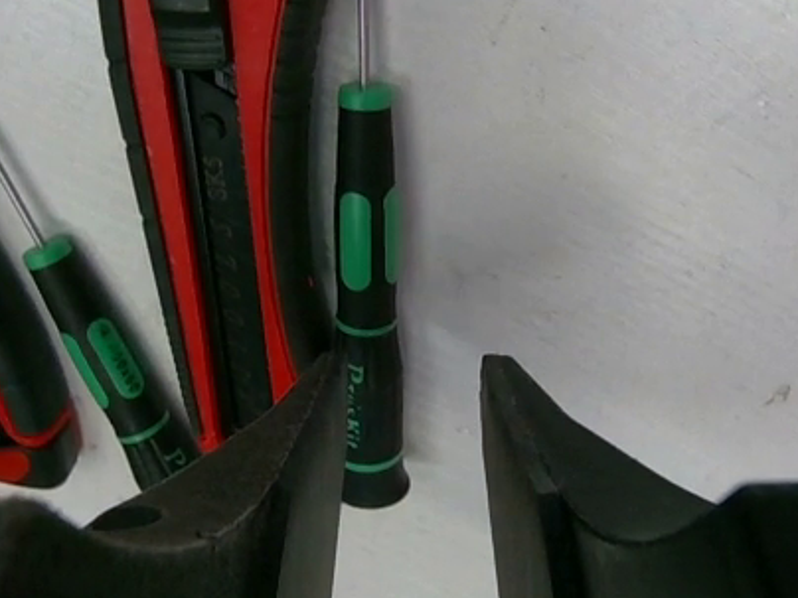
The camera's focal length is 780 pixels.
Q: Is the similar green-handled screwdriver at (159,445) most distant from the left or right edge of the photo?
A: right
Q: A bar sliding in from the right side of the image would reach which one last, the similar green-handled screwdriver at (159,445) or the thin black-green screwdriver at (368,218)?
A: the similar green-handled screwdriver
